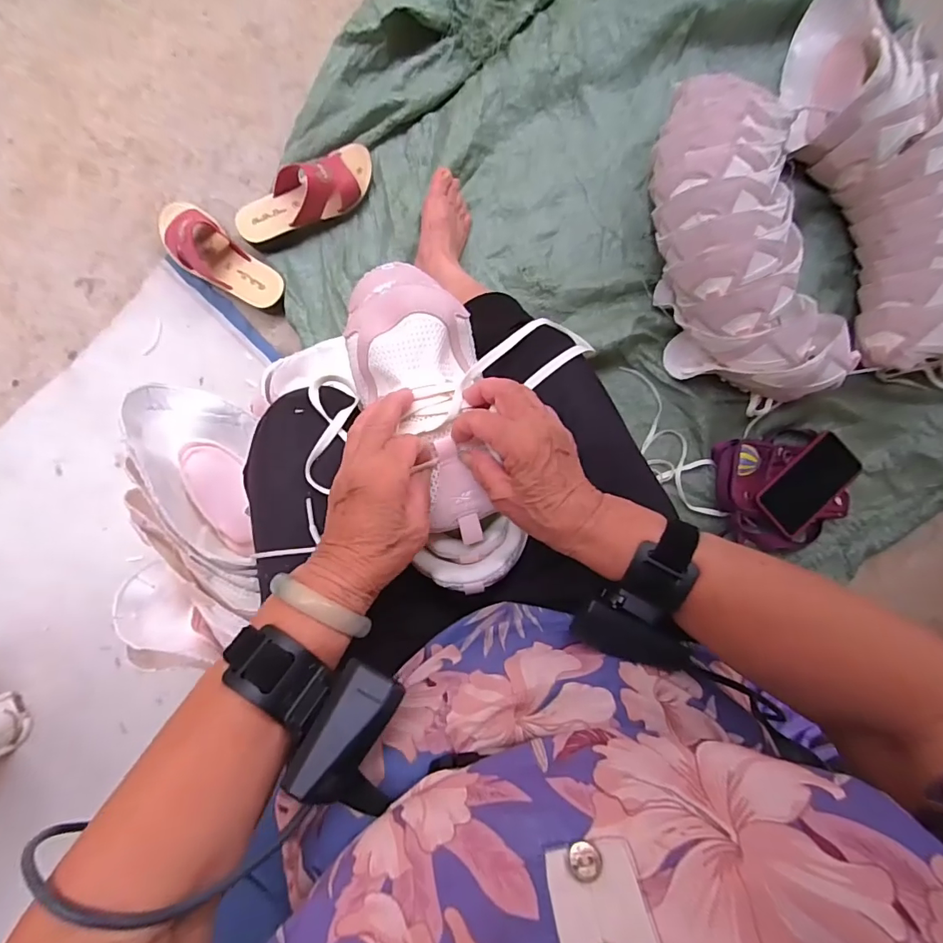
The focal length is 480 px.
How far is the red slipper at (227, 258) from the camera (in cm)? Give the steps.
Edges: (160, 211), (275, 309)
Real span across the line of sight ≈ 22.5 cm
Apparent span = √((275 − 160)² + (309 − 211)²) = 151 px
Depth = focal length × real span ÷ apparent span = 480 × 22.5 ÷ 151 = 71.5 cm
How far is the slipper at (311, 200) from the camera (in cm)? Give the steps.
Edges: (234, 218), (371, 170)
Real span across the line of sight ≈ 21.7 cm
Apparent span = √((371 − 234)² + (218 − 170)²) = 145 px
Depth = focal length × real span ÷ apparent span = 480 × 21.7 ÷ 145 = 71.8 cm
